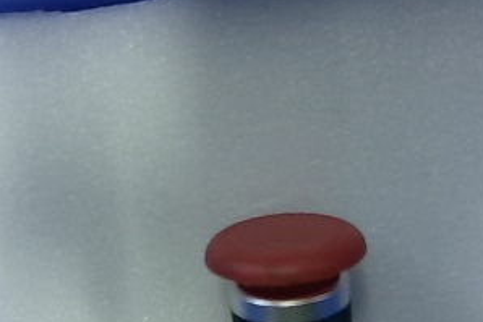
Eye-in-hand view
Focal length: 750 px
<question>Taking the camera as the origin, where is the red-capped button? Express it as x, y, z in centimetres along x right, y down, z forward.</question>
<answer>1.2, 1.5, 16.9</answer>
